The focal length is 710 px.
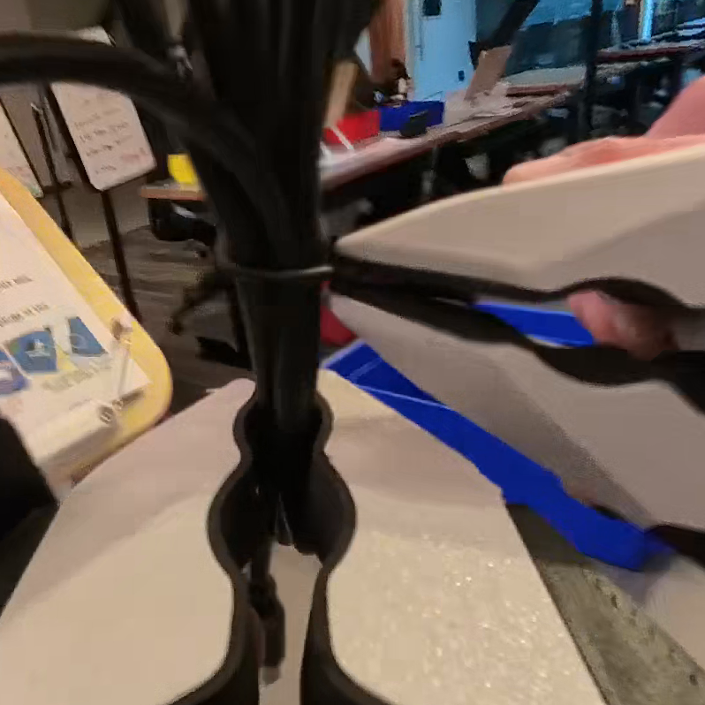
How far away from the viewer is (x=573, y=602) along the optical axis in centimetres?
7.9

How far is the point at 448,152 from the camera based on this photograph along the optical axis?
3.59 meters

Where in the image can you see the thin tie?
[276,271]

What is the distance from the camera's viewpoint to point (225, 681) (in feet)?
0.22

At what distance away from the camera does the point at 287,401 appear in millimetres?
108

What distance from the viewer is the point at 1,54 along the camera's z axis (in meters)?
0.07
